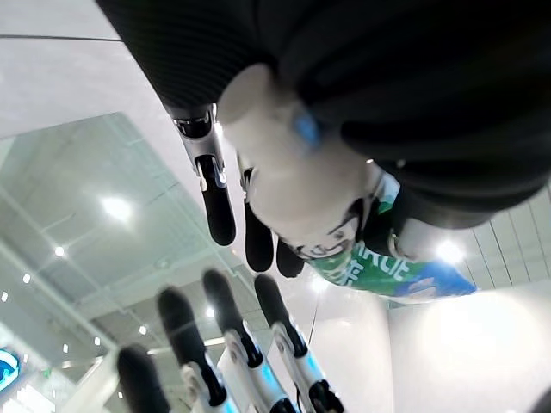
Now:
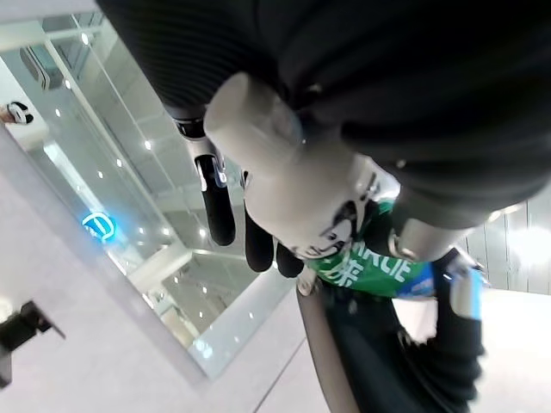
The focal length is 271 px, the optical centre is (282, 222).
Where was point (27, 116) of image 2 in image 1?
out of view
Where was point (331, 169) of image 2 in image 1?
moved
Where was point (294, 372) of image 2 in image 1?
out of view
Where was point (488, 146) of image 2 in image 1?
on the gripper
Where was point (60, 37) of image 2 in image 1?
out of view
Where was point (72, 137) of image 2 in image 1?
out of view
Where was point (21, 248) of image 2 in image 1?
out of view
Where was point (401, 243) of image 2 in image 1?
on the gripper
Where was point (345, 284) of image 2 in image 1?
on the gripper
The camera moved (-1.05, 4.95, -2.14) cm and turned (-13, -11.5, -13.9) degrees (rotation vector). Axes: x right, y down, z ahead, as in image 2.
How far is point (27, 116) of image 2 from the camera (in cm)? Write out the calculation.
In image 1: out of view, so can't triangulate
Estimated depth ≈ 43.4 cm
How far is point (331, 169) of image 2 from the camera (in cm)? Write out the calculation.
In image 1: it moved, so can't triangulate
Estimated depth ≈ 8.4 cm
